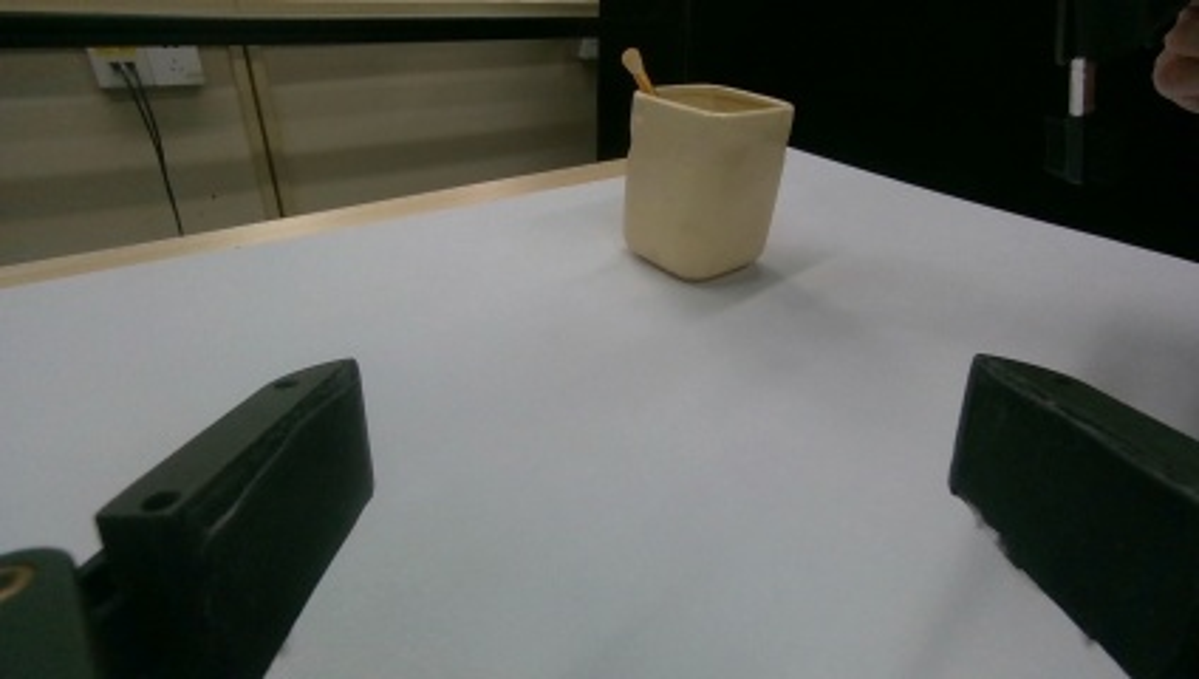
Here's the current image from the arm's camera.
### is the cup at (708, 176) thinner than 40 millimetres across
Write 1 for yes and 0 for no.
0

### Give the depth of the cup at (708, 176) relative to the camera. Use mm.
368

